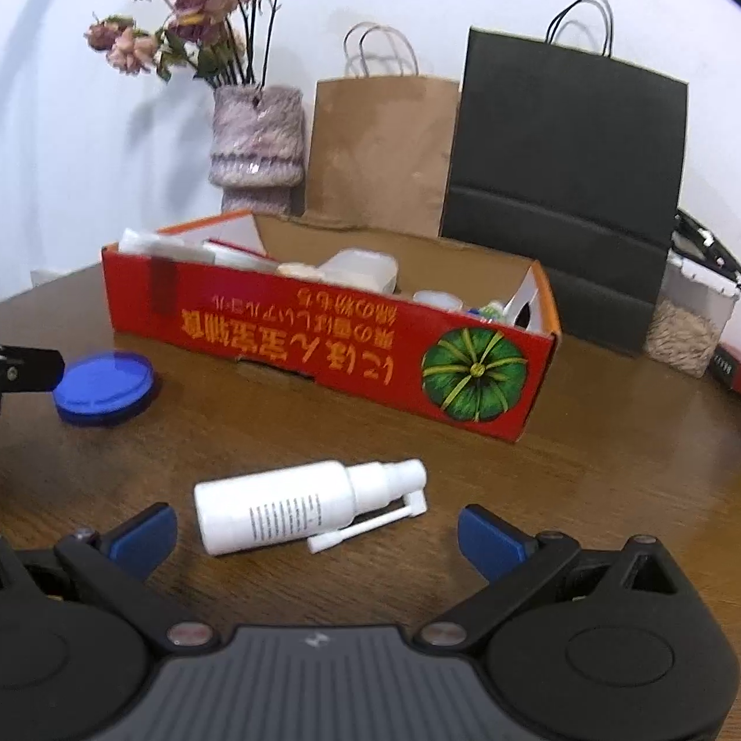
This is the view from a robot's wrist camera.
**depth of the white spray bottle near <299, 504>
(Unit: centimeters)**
Roughly 16.1 centimeters

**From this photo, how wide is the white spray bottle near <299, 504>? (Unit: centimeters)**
Roughly 3.6 centimeters

